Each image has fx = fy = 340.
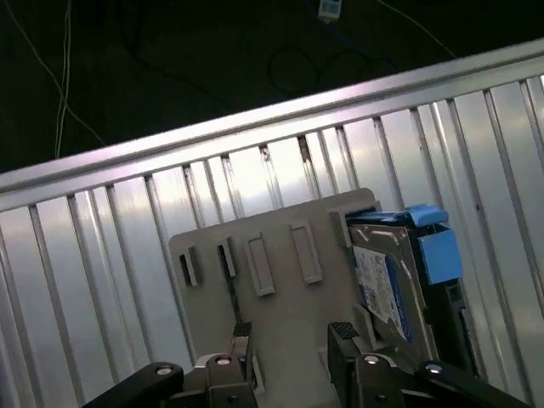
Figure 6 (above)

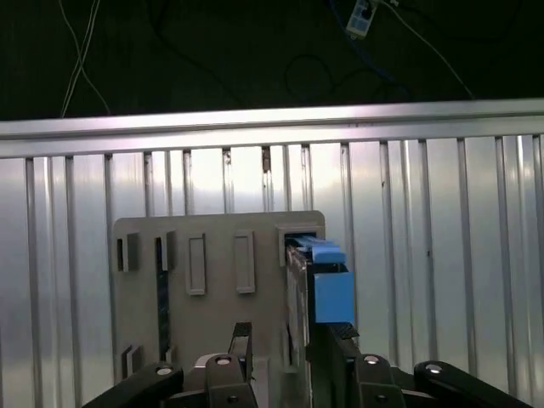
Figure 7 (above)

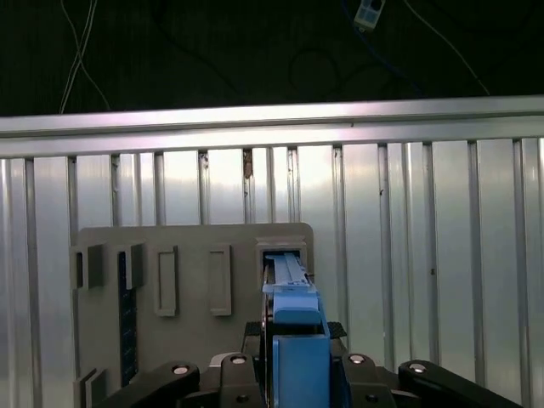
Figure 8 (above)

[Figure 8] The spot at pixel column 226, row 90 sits 114.2 centimetres from the camera.
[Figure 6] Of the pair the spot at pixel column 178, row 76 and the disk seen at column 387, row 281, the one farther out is the spot at pixel column 178, row 76.
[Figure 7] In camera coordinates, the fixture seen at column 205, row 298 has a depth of 32.7 centimetres.
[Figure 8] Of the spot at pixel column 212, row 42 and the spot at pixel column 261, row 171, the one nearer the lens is the spot at pixel column 261, row 171.
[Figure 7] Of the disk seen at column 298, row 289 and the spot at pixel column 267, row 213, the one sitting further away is the spot at pixel column 267, row 213.
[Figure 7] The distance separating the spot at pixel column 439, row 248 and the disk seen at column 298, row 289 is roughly 20.4 centimetres.
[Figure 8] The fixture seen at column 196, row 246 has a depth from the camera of 29.1 centimetres.
